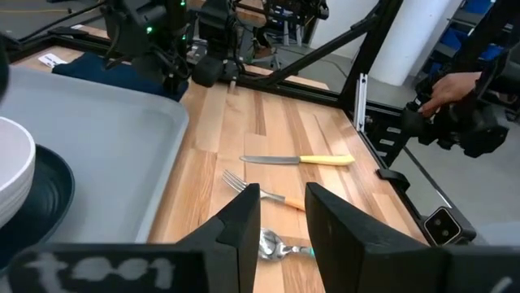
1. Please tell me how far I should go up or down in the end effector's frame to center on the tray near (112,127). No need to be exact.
5 cm down
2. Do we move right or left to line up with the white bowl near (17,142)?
Left
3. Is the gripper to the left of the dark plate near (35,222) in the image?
No
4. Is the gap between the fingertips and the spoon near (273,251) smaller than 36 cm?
Yes
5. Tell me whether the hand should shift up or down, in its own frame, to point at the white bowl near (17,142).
Down
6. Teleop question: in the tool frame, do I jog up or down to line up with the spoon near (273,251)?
Down
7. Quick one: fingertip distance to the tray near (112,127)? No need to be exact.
39 cm
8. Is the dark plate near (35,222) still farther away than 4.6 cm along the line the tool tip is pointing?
Yes
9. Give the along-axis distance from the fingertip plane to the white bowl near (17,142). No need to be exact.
13 cm
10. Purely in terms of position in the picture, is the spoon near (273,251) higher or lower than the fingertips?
Lower
